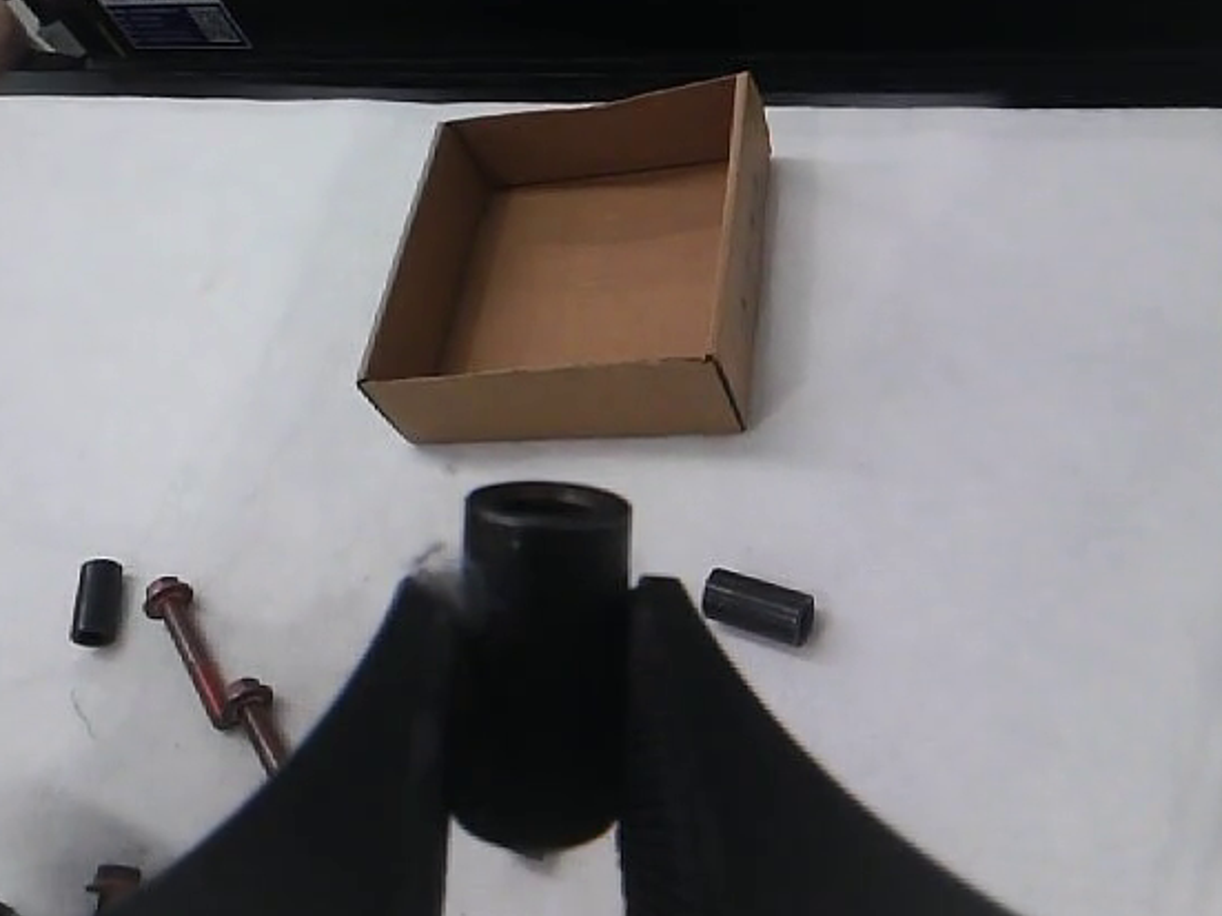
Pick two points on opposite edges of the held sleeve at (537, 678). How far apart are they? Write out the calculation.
Physical size: about 3.6 cm
Endpoints: (528, 853), (549, 481)
Apparent size = sqrt((549 - 528)^2 + (853 - 481)^2) = 373 px
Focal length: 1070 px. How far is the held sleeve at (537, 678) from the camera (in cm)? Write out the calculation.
Depth = focal length * physical size / apparent size = 1070 * 3.6 / 373 = 10.3 cm
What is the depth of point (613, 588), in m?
0.11
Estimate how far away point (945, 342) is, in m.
0.40
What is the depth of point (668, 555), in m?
0.39
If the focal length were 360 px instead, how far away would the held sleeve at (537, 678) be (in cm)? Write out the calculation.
Depth = focal length * physical size / apparent size = 360 * 3.6 / 373 = 3.5 cm
